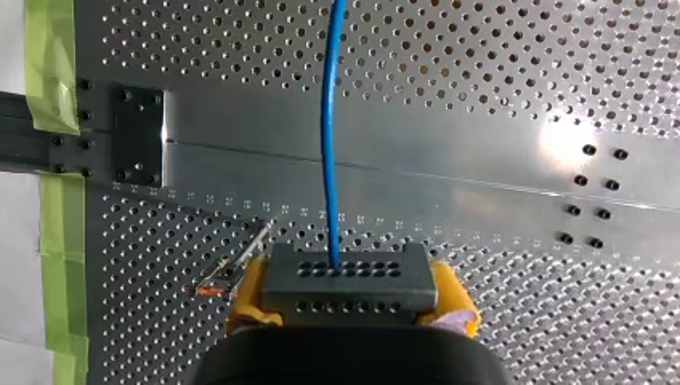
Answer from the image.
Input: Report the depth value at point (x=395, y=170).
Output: 48.5 centimeters.
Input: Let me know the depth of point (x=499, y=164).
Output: 47.5 centimeters.
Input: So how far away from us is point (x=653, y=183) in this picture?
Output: 46.8 centimeters.
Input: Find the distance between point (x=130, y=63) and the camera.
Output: 47.8 centimeters.
